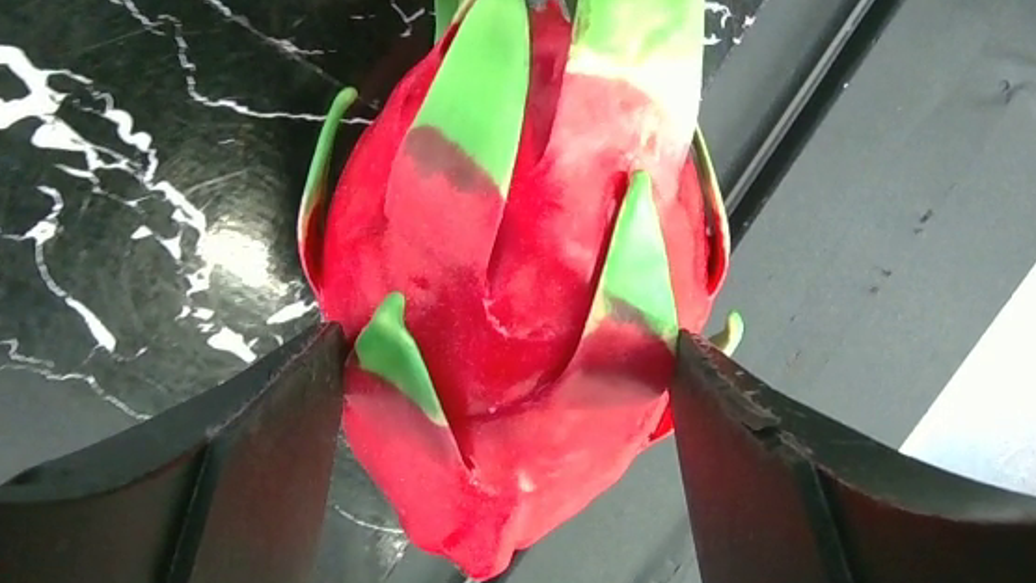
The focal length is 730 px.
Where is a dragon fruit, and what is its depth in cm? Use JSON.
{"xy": [518, 228], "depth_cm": 13.4}
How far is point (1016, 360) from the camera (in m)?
0.297
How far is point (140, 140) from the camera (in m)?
0.201
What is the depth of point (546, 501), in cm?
14.0
